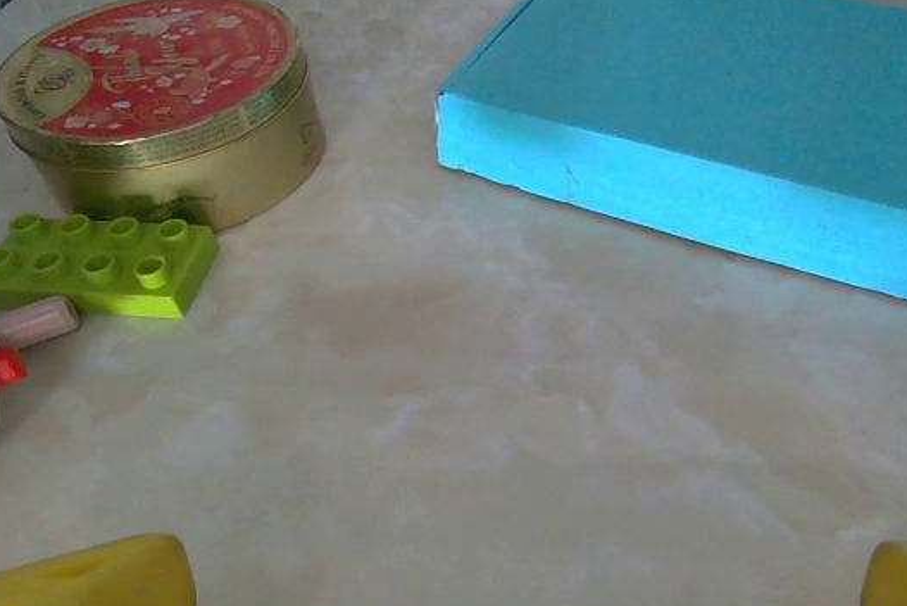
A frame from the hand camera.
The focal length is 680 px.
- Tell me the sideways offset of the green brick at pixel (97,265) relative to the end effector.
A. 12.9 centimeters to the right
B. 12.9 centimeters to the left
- B
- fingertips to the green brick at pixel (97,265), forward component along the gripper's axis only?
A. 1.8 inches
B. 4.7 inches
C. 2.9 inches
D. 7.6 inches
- B
